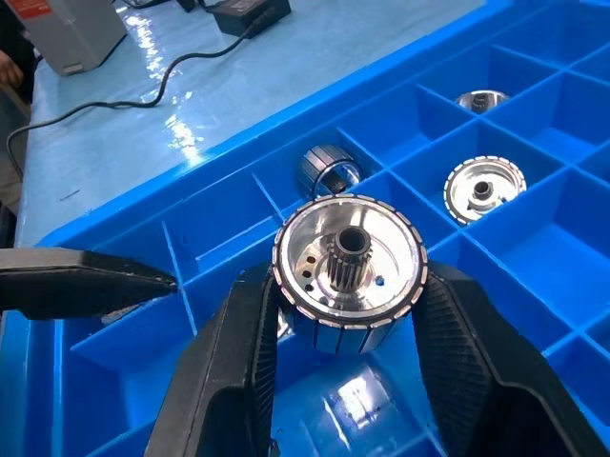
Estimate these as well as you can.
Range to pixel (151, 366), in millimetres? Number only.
179
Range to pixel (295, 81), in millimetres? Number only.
362
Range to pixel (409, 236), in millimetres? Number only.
91
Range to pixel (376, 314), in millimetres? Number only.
82
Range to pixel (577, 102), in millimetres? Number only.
193
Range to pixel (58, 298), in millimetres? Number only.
122
